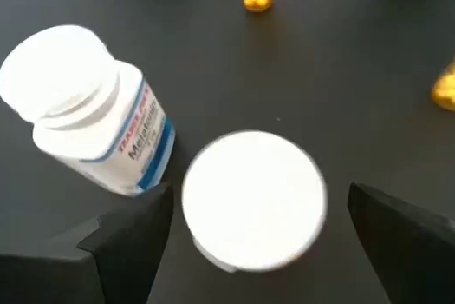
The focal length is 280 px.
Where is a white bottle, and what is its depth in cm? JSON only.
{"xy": [84, 109], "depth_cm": 10.4}
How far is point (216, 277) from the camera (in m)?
0.141
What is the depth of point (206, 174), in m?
0.094
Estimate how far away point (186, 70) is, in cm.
20.1
